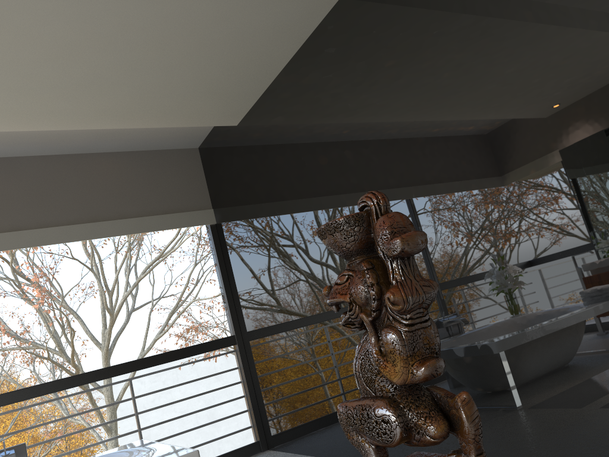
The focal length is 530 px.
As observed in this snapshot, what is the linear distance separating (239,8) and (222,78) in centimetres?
78

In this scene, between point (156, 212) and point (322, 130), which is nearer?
point (322, 130)

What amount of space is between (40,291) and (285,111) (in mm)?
11184

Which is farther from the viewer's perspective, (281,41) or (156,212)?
(156,212)

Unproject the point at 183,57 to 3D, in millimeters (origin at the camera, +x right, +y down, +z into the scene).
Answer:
(-766, -1049, 3340)

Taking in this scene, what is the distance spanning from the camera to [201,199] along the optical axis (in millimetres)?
5243

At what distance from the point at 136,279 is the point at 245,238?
15588mm

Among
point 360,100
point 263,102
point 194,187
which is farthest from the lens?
point 194,187

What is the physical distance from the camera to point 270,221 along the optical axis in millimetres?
4261

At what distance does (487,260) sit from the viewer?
2473 millimetres

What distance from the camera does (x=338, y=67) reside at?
3.26m

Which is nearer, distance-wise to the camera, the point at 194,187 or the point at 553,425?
the point at 553,425

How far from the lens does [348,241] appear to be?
58cm

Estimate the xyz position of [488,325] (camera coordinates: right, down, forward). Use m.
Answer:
(0.88, 0.49, 2.51)

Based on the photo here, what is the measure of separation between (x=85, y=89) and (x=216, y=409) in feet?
14.7

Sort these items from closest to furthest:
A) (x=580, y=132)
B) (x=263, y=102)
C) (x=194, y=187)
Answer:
(x=580, y=132), (x=263, y=102), (x=194, y=187)

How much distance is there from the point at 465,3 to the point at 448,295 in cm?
140

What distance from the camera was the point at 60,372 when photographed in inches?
678

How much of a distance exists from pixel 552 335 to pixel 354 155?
1.53 meters

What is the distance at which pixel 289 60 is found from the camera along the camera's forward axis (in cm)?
372

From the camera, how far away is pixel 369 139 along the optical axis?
122 inches

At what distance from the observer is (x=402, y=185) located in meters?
2.90

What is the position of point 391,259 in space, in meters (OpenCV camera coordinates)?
(0.09, 0.04, 0.54)
